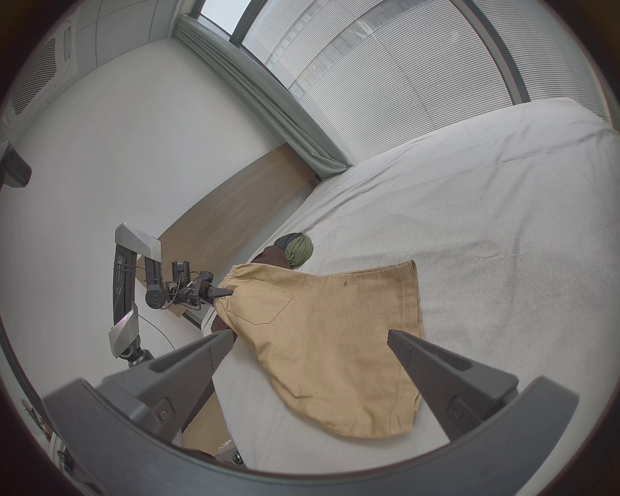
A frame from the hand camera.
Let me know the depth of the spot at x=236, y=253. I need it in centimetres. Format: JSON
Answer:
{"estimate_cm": 101.1}
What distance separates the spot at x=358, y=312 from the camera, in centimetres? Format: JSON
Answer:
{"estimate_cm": 26.5}
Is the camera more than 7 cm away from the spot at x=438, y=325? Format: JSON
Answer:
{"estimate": true}
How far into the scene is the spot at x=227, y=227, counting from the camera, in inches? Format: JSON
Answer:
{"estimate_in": 38.6}
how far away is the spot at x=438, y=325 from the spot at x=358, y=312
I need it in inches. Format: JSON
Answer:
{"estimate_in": 5.0}
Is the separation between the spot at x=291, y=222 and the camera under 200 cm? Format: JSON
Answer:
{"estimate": true}
